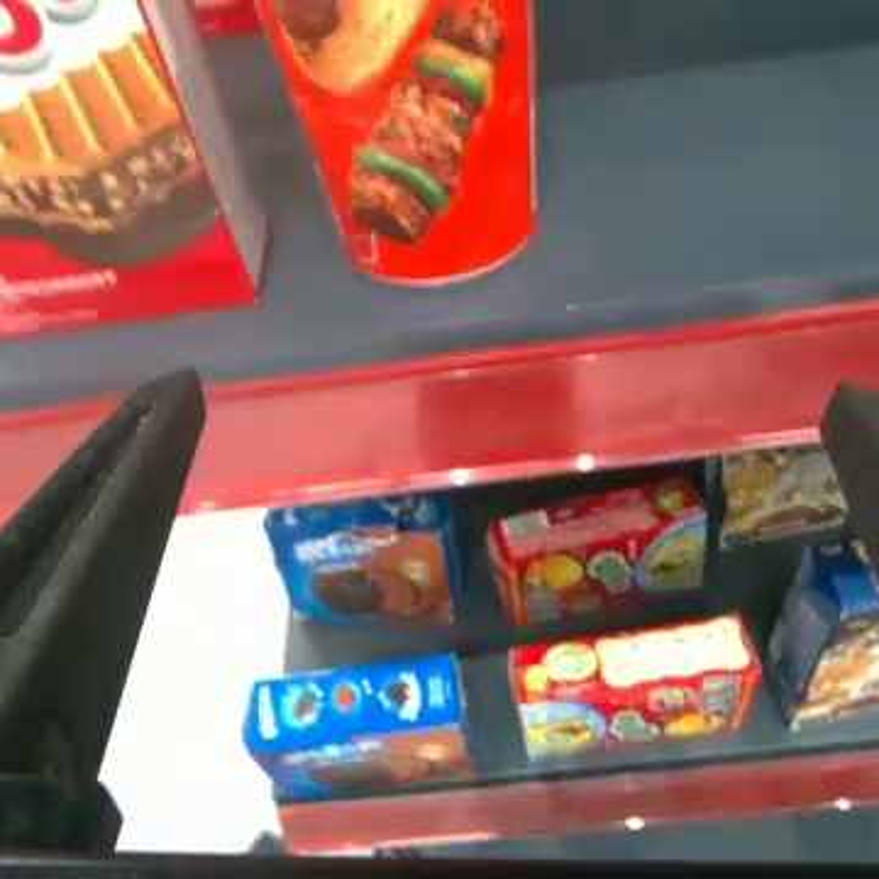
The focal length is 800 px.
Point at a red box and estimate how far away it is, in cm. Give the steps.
Position in the image: (631, 687)
Opposite edges: (517, 706), (758, 668)
Size in the image = √((758 - 517)² + (706 - 668)²) = 244 px
Actual size ≈ 13.9 cm
Distance = focal length · actual size / size in the image = 800 · 13.9 / 244 = 45.6 cm
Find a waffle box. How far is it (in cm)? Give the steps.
Position in the image: (355, 731)
Opposite edges: (245, 744), (463, 715)
Size in the image = √((463 - 245)² + (744 - 715)²) = 220 px
Actual size ≈ 12.5 cm
Distance = focal length · actual size / size in the image = 800 · 12.5 / 220 = 45.5 cm
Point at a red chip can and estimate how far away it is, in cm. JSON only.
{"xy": [408, 72], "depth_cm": 18.4}
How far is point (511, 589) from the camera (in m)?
0.531
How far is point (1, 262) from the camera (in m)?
0.217
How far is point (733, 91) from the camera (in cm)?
28.4
